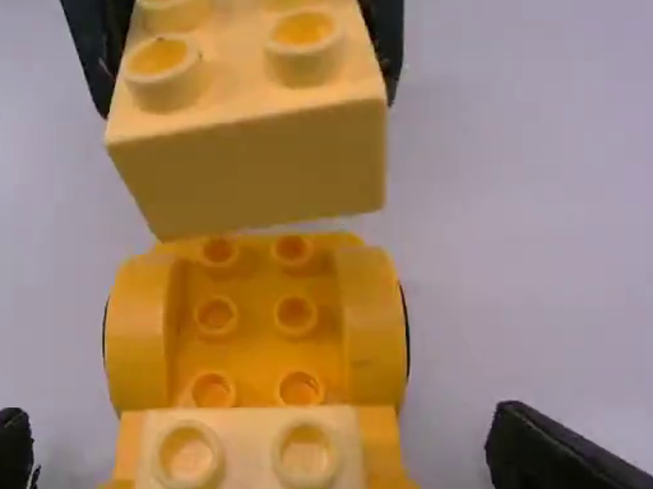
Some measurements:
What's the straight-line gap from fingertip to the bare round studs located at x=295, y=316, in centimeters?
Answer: 2.3 cm
